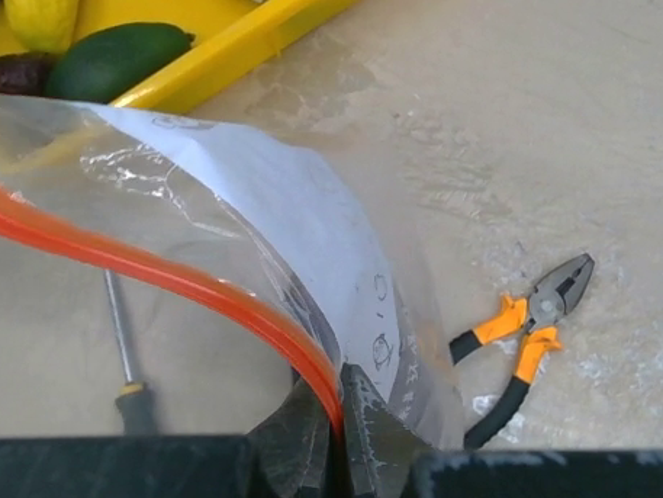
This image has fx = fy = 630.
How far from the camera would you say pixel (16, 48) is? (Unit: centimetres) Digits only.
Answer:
44.6
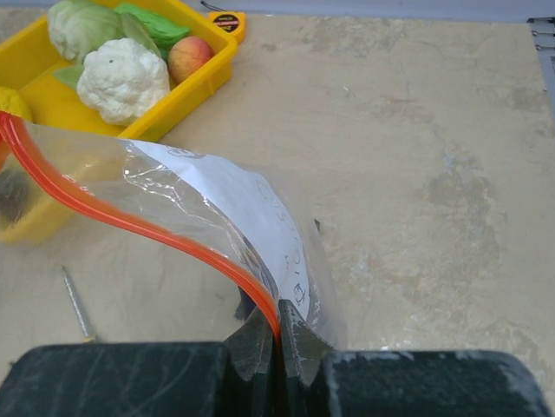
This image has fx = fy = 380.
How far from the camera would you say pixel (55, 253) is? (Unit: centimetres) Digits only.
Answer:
45.2
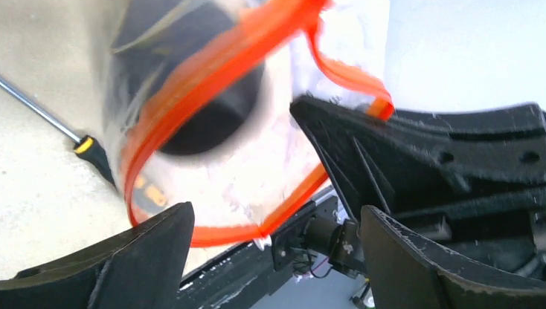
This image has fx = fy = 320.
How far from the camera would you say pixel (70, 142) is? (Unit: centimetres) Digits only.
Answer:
28.2
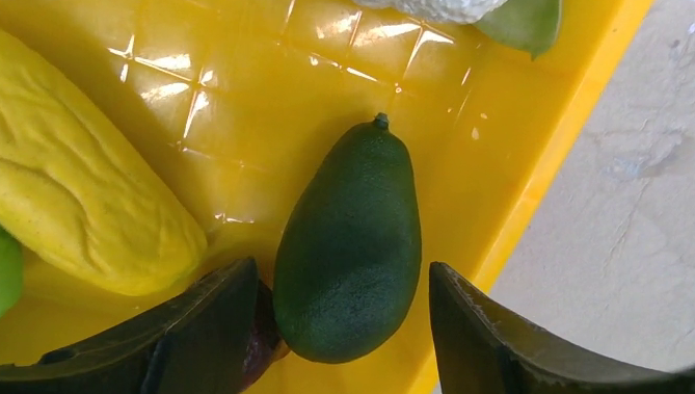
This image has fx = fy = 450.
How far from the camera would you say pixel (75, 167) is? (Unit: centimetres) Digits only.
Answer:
14.4
